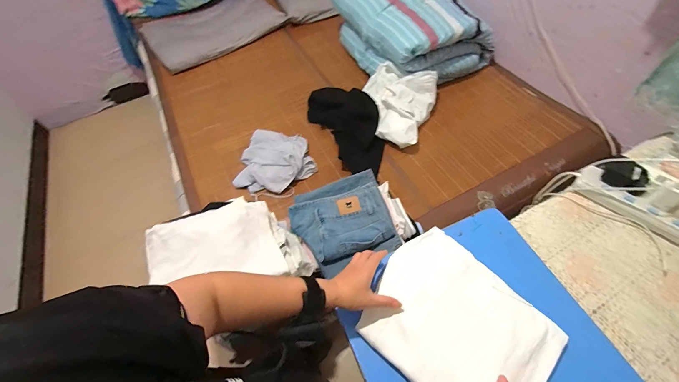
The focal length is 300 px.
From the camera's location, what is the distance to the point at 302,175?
1.148m

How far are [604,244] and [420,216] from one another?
49.4cm

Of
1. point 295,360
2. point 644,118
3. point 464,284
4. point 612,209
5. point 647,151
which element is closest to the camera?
point 295,360

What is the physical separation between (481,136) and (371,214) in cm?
66.9

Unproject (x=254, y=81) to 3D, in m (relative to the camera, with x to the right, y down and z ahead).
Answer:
(-0.429, -0.556, 1.500)

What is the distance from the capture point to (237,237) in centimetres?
67.1

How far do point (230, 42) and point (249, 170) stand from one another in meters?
0.960

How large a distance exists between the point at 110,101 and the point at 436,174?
2340 millimetres

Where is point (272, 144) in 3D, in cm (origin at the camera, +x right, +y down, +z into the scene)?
(-26.9, -18.8, 119.9)

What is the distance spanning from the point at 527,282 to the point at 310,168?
79.5 centimetres

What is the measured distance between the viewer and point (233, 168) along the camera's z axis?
1168 mm

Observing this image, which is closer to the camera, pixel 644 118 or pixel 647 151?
pixel 647 151

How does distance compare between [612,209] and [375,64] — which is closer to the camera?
[612,209]

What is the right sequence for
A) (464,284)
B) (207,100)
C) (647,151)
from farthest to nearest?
(207,100) → (647,151) → (464,284)

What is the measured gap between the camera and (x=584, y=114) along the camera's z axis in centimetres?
118.2

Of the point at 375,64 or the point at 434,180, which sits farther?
the point at 375,64

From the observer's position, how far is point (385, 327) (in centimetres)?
50.4

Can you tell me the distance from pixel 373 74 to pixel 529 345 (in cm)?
114.5

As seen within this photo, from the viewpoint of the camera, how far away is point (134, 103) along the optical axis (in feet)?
7.344

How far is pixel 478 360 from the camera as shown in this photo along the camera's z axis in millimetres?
458

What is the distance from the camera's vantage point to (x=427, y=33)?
3.793ft

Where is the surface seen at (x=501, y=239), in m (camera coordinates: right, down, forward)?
(0.330, 0.099, 0.605)

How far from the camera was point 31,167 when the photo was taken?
5.153 ft
